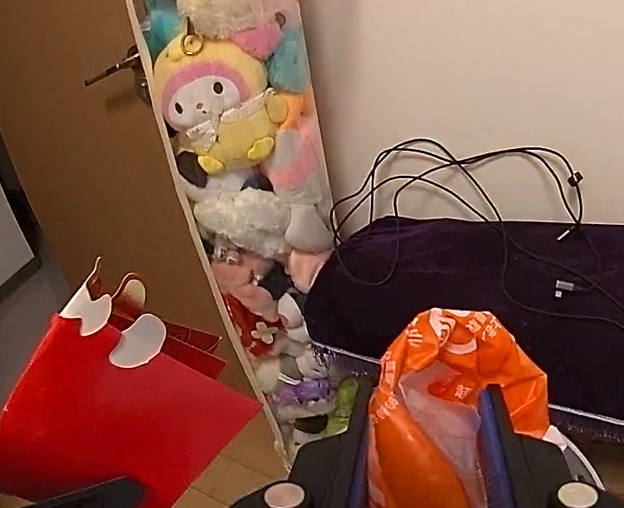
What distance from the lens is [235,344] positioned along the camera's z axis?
0.953 m

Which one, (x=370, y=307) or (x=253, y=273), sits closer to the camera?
(x=370, y=307)

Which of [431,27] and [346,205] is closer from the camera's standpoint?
[431,27]

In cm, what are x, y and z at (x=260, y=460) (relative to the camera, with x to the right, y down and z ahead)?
(-15.6, 53.8, 128.7)

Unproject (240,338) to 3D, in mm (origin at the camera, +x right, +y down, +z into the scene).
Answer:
(-135, 152, 930)

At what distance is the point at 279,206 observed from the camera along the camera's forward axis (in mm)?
775

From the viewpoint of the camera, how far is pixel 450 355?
0.392 feet

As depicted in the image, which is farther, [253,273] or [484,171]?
[253,273]

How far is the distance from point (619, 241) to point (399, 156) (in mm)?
387

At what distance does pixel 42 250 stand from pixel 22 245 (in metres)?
0.152

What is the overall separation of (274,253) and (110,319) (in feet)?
2.236

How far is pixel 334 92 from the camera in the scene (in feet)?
2.807

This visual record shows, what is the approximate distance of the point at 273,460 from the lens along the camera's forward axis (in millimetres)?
1276

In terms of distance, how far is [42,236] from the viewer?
8.965 feet

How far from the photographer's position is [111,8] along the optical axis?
2.791 feet

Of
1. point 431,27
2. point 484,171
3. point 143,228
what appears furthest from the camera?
point 143,228

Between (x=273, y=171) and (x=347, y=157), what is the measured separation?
0.211 meters

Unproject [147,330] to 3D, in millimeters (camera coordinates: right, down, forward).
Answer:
(-52, 23, 153)

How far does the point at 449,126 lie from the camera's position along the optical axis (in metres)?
0.774

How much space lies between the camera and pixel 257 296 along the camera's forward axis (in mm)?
860

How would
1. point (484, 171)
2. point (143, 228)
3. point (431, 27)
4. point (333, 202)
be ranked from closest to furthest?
point (431, 27) < point (484, 171) < point (333, 202) < point (143, 228)

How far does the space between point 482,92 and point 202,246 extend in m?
0.502

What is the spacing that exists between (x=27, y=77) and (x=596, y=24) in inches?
49.93
